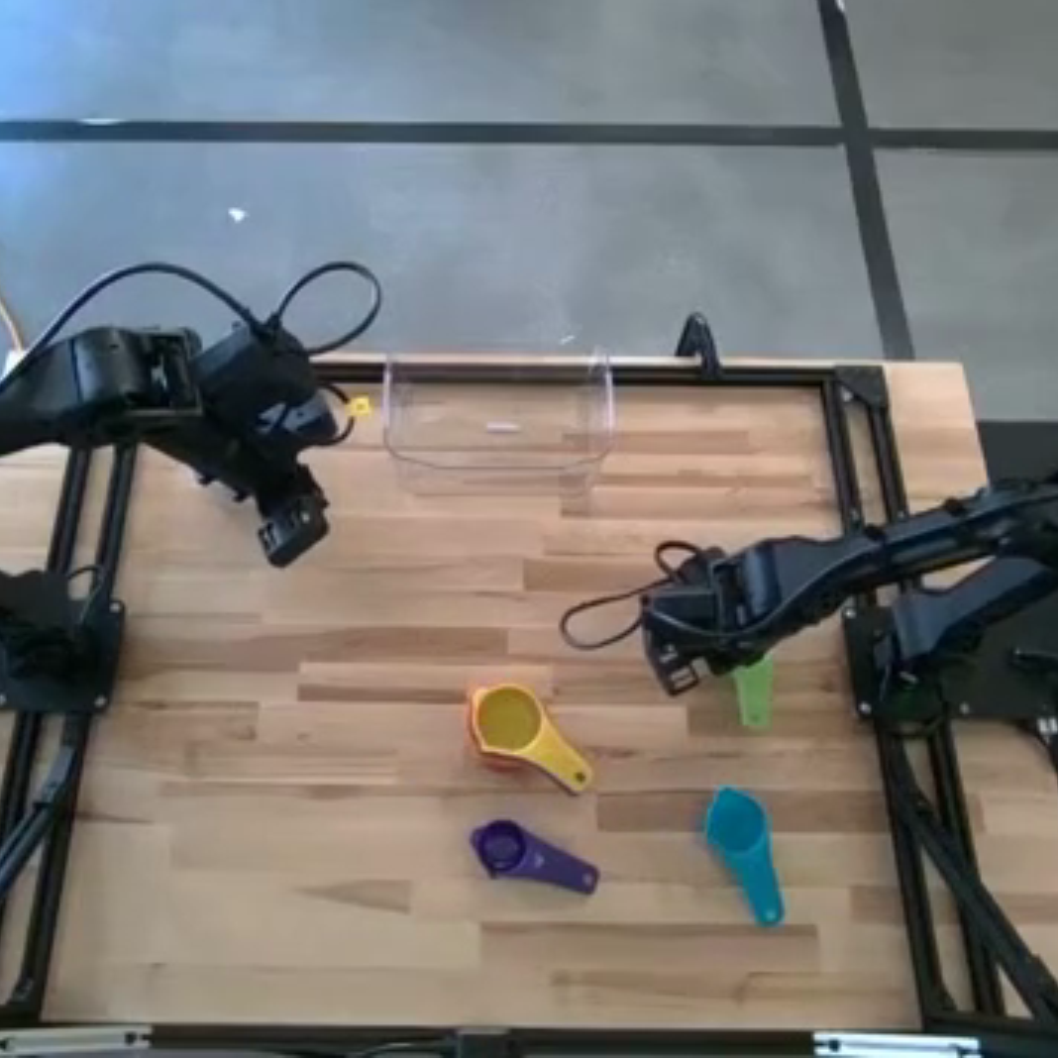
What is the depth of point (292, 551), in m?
0.754
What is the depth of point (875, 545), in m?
0.735
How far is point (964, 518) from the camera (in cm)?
69.5
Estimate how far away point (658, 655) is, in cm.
94.1
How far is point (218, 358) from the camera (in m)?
0.668
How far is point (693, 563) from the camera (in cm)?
95.1
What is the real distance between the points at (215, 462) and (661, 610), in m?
0.398
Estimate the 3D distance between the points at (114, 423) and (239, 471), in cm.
13.0
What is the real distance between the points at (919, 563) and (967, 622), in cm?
18.3
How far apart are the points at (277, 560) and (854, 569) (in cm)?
45.4
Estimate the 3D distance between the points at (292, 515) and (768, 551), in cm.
39.1
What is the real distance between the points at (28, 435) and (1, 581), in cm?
27.4
